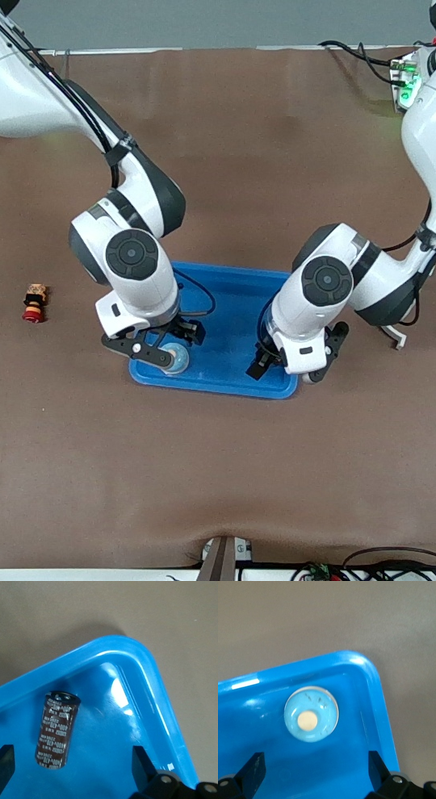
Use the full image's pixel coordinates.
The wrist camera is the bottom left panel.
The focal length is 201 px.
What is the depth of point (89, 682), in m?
0.18
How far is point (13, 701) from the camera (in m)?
0.15
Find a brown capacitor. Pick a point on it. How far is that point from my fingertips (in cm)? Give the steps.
Where the fingertips would meet: at (73, 756), depth ≈ 16.4 cm
Brown capacitor: at (55, 731), depth ≈ 16.0 cm
Ahead = object depth − fingertip depth = 16.0 − 16.4 = -0.4 cm
Right of the fingertips ≈ -1.4 cm
Down from the fingertips ≈ -2.2 cm
Straight-line distance = √(ahead² + right² + down²) = √((-0.4)² + (-1.4)² + (-2.2)²) = 2.6 cm
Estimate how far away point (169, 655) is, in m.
0.19
